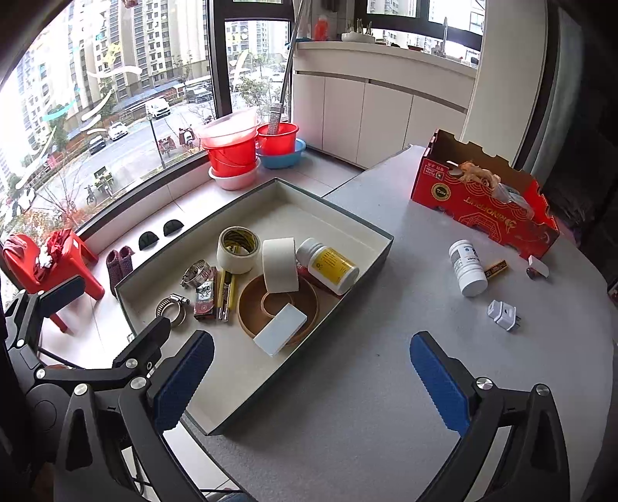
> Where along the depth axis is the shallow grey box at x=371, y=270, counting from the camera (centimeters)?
Approx. 26.2 cm.
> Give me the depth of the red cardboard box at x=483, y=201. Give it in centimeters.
Approx. 30.5 cm.
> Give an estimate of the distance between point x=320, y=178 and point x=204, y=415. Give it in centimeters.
Approx. 140.8 cm.
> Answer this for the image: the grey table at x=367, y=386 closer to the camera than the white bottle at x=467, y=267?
Yes.
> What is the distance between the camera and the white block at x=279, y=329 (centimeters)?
Approx. 20.5 cm.
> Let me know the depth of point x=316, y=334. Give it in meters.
Approx. 0.225 m.
